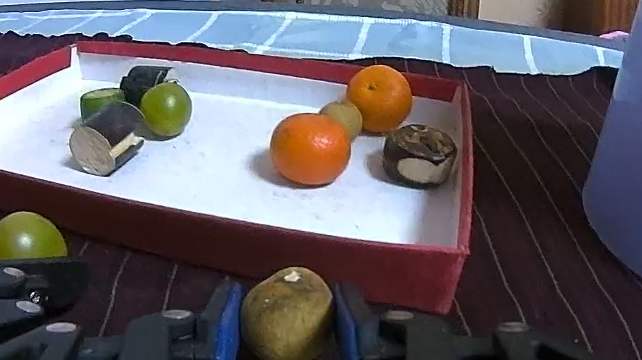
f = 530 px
For someone opposite the camera, to bring the orange at (310, 147) closer to the green fruit at (165, 105), should I say move it to your left or right?
right
Suppose the orange at (310, 147) slid a tiny bit left within the picture. Would its on-screen distance from the green fruit at (165, 105) grow?
no
